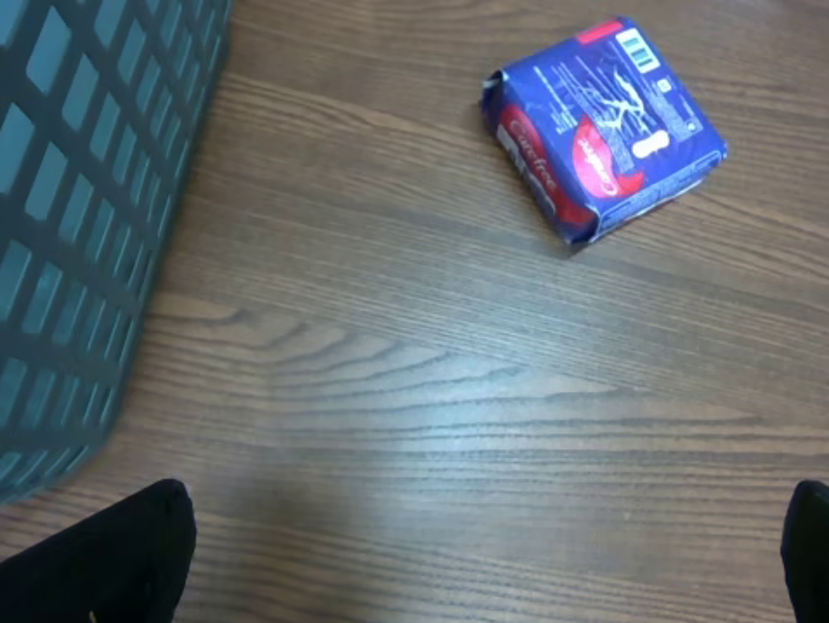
The barcode located at x=628, y=37 lies to the gripper's right.
Relative to the camera, the barcode located at x=628, y=37 sits at a depth of 15.1 inches.
